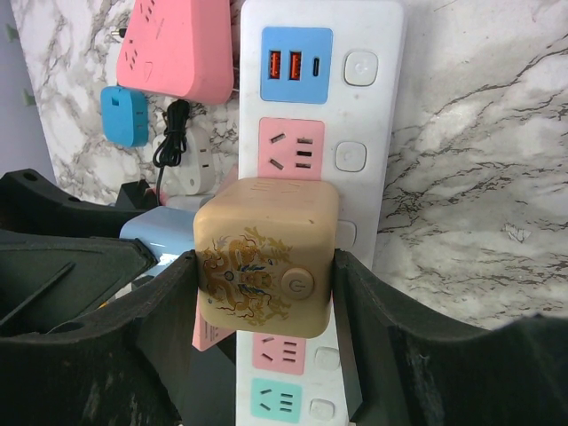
<question>Tell me how wide the beige plug is. In centimeters, please. Digits only.</question>
<answer>5.4</answer>
